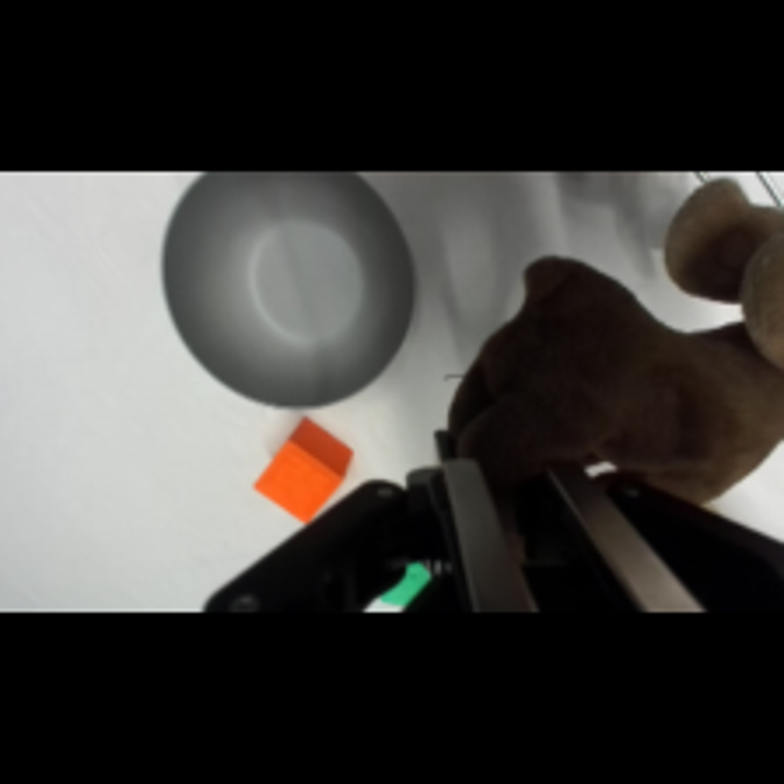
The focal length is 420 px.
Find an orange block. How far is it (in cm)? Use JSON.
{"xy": [313, 463], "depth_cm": 34.0}
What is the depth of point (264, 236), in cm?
33.5
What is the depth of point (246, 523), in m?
0.420
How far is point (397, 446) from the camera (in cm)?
38.4
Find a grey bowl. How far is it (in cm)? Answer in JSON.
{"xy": [292, 288], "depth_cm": 34.7}
